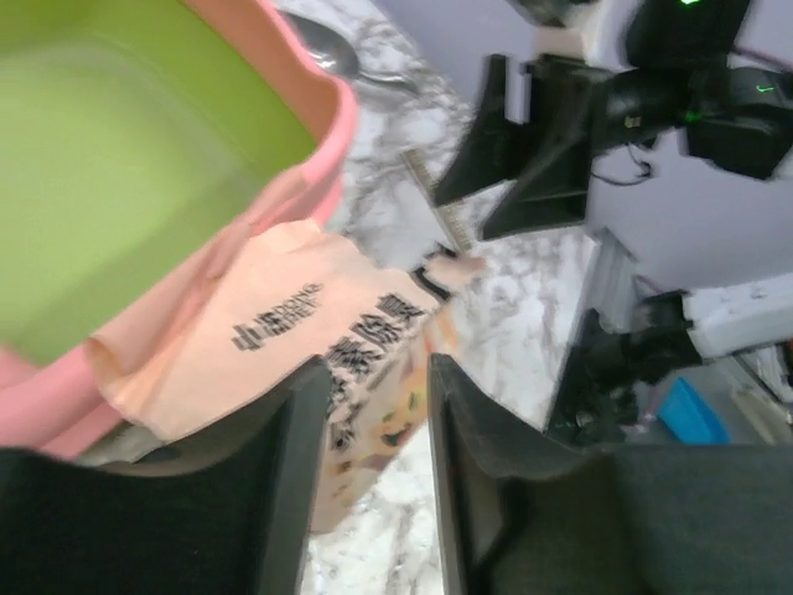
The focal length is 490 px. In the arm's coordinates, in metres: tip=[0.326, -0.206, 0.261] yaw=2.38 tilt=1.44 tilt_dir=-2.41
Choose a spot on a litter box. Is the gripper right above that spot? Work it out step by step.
Litter box: at (164, 123)
Going straight down, the gripper lands at: (196, 491)
Offset right in the image ≈ -0.091 m
Offset up in the image ≈ 0.296 m
Image right, in the arm's axes = (cos(yaw), sin(yaw)) = (cos(2.38), sin(2.38)) = (-0.724, 0.690)
Image up, in the arm's axes = (-sin(yaw), cos(yaw)) = (-0.690, -0.724)
Move = offset right × image right + offset up × image up = -0.091 × (-0.724, 0.690) + 0.296 × (-0.690, -0.724) = (-0.138, -0.277) m
Target = tip + move = (0.326, -0.206) + (-0.138, -0.277) = (0.188, -0.483) m
Distance to move = √((-0.138)² + (-0.277)²) = 0.309 m
Lined up (within 0.02 m)? 0.309 ≥ 0.02, so no
